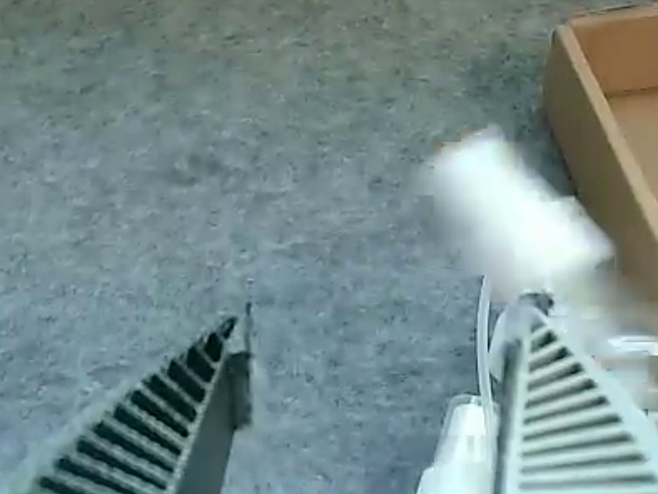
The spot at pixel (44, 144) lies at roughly 0.309 metres from the camera.
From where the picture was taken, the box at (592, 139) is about 0.259 metres away.
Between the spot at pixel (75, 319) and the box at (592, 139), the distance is 0.188 metres.
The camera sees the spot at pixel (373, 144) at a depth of 0.303 metres.
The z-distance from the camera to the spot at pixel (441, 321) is 0.257 metres.
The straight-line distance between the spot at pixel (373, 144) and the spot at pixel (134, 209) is 0.098 metres.
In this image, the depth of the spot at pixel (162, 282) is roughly 0.269 metres.
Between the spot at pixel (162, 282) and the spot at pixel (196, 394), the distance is 0.161 metres.
